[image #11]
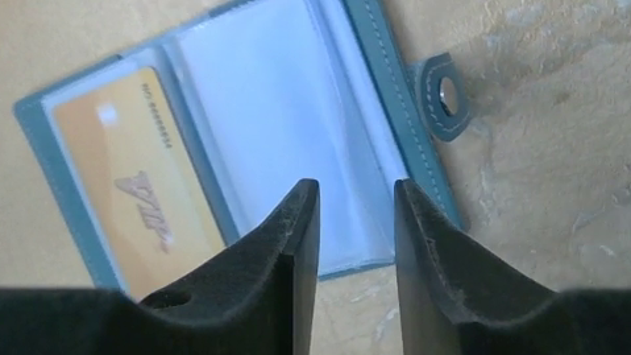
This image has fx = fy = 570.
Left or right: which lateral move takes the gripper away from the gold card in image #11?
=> right
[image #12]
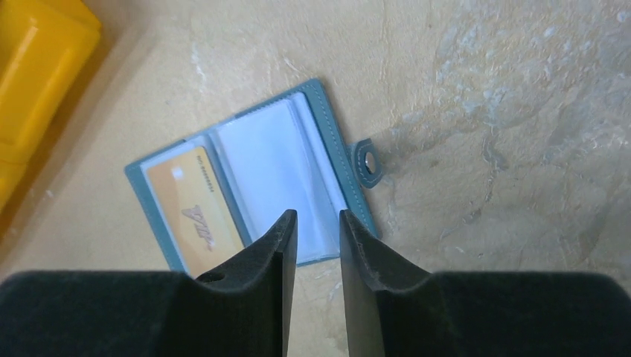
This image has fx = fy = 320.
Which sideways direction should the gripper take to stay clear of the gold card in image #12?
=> right
